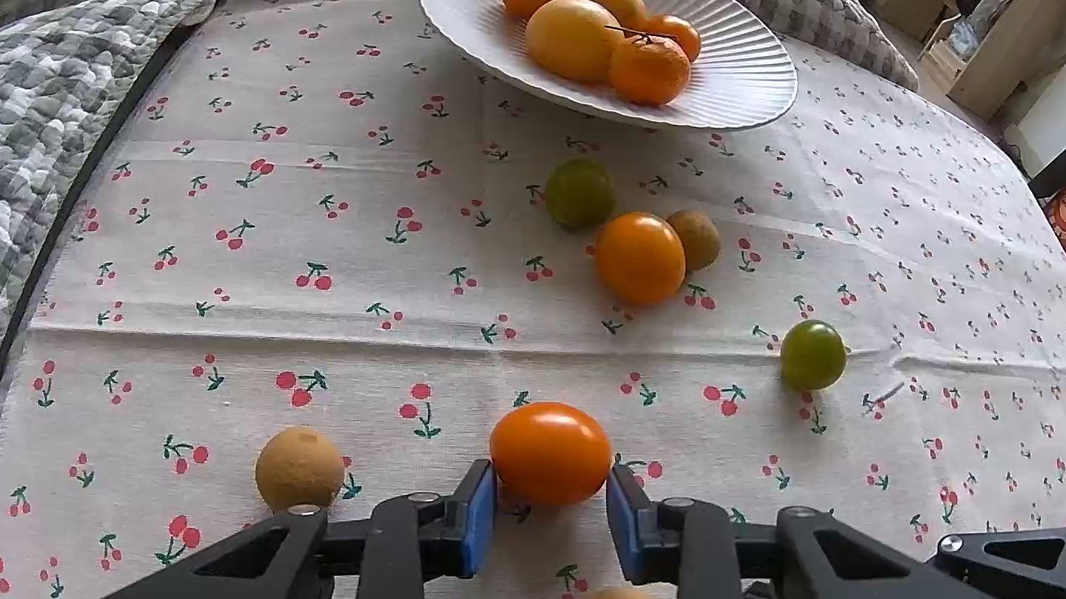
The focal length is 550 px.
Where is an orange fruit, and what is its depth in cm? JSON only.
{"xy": [638, 246], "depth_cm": 19.2}
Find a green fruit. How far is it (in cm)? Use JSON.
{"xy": [580, 193], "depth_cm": 20.8}
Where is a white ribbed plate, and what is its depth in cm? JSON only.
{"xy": [744, 76], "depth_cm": 26.5}
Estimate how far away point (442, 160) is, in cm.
22.6
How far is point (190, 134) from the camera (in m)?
0.21
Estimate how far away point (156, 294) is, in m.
0.17
